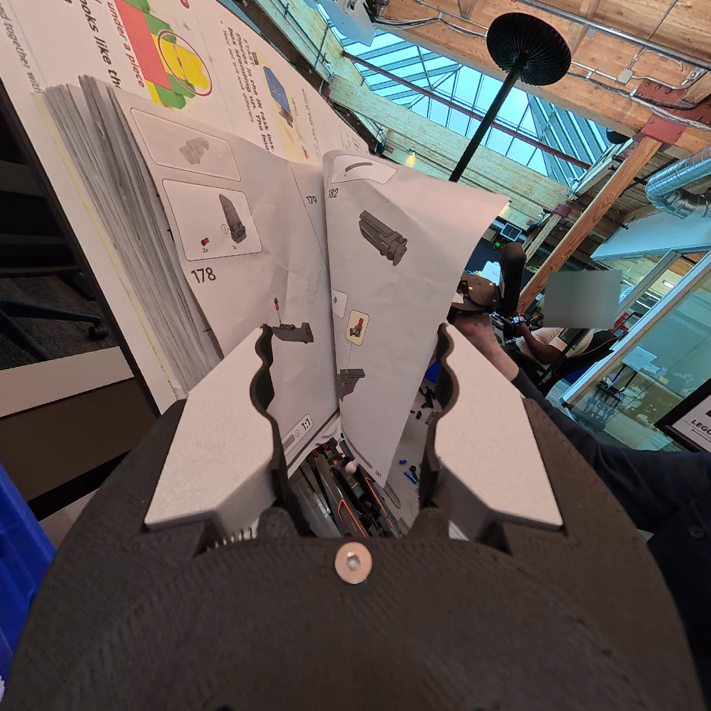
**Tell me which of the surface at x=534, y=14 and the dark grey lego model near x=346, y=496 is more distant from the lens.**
The surface at x=534, y=14

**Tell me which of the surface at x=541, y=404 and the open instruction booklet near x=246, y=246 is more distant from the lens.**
The surface at x=541, y=404

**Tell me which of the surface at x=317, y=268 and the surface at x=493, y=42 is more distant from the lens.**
The surface at x=493, y=42

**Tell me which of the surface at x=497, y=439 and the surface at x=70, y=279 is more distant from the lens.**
The surface at x=70, y=279

